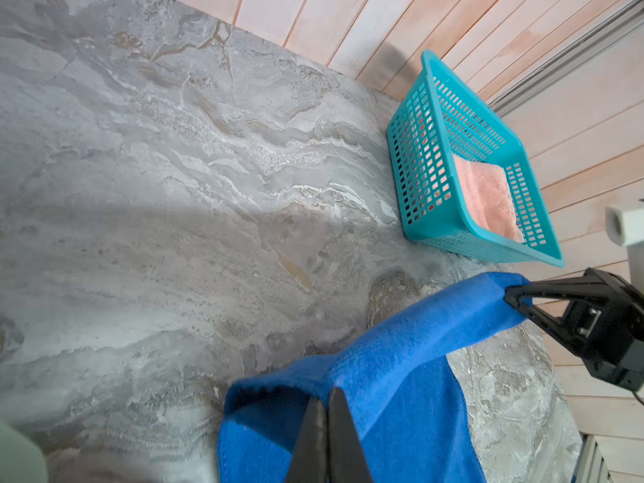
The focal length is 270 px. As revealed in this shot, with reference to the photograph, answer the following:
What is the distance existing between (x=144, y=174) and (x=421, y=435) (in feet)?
1.165

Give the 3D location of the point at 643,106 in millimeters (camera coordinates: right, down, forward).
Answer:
(606, -237, 500)

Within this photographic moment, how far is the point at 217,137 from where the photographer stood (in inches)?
10.34

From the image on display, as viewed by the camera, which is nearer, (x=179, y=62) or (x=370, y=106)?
(x=179, y=62)

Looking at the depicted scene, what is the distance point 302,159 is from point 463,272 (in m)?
0.329

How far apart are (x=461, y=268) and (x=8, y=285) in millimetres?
511

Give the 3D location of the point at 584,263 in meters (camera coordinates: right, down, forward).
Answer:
(0.577, 0.044, 0.577)

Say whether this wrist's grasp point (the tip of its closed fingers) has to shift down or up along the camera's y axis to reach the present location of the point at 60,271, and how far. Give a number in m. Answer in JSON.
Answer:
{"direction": "up", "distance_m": 0.036}

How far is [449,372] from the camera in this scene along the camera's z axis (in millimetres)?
343

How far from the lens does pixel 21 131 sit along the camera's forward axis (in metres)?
0.181

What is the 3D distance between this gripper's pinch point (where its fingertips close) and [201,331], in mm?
142

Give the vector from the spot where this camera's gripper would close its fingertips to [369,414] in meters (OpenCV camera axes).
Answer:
(0.017, 0.010, 0.010)

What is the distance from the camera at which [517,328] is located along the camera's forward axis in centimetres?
51.6

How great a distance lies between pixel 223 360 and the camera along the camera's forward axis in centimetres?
20.4

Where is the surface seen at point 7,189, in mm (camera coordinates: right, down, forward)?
(-189, -30, 168)

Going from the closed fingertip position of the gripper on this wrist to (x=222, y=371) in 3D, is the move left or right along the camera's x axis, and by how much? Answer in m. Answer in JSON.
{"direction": "left", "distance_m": 0.075}

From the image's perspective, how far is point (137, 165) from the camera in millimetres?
214

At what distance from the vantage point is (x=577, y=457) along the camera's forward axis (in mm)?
502

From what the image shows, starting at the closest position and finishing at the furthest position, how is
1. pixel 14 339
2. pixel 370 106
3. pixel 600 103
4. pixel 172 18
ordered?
pixel 14 339
pixel 172 18
pixel 370 106
pixel 600 103

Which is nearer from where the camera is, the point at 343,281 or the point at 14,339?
the point at 14,339

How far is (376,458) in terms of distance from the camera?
0.816 ft

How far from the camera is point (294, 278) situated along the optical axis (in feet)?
0.860

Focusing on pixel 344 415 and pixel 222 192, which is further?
pixel 222 192

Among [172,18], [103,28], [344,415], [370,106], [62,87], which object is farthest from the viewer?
[370,106]

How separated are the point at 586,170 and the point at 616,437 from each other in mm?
539

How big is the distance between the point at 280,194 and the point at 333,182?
81 millimetres

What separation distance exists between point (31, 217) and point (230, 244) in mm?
120
